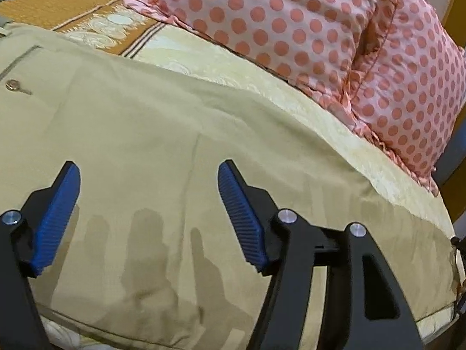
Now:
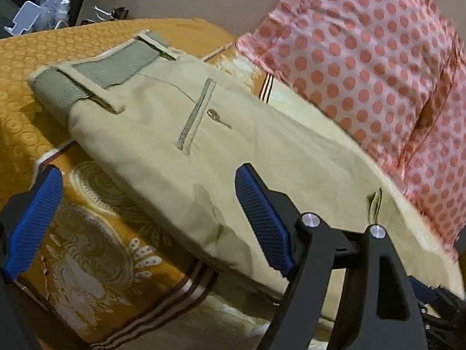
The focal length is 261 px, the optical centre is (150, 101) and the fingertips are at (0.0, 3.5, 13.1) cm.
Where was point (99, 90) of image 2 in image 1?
out of view
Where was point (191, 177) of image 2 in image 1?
out of view
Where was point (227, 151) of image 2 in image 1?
[16, 120]
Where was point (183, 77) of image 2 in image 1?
out of view
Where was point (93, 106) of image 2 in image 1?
out of view
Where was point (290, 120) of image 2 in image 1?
[150, 69]
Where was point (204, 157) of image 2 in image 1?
out of view
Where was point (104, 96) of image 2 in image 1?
out of view
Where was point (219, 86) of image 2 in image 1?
[46, 51]
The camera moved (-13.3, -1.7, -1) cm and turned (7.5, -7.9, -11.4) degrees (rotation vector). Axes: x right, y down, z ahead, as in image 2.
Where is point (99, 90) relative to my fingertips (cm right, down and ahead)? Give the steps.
Match in image 1: out of view, so can't triangulate
Depth ≈ 15.5 cm
Right of the camera = (x − centre x) × depth ÷ focal length = (99 − 150) × 15.5 ÷ 261 = -3.0 cm
Down from the camera = (y − centre y) × depth ÷ focal length = (90 − 101) × 15.5 ÷ 261 = -0.7 cm
From the fingertips = (right, down, depth) − fingertips = (-3.0, -0.7, 15.5) − (0.0, 3.5, 13.1) = (-3.0, -4.2, 2.4) cm
Between the fingers? no
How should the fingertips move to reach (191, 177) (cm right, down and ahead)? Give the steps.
Match in image 1: out of view, so can't triangulate
Depth ≈ 13.6 cm
Right of the camera ≈ 2.2 cm
Down from the camera ≈ 4.1 cm
From the fingertips = (right, down, depth) − fingertips = (2.2, 4.1, 13.6) − (0.0, 3.5, 13.1) = (2.2, 0.6, 0.5) cm
Between the fingers? maybe
